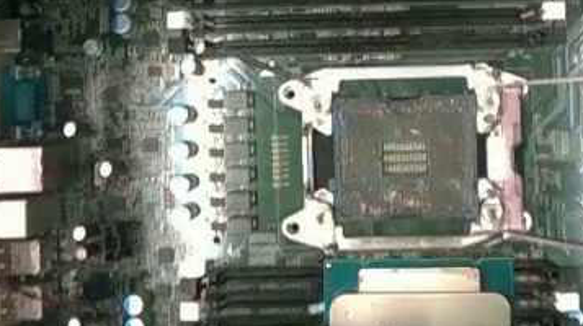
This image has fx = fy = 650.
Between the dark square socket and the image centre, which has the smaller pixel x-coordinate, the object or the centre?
The centre.
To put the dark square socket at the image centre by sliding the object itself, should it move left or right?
Left.
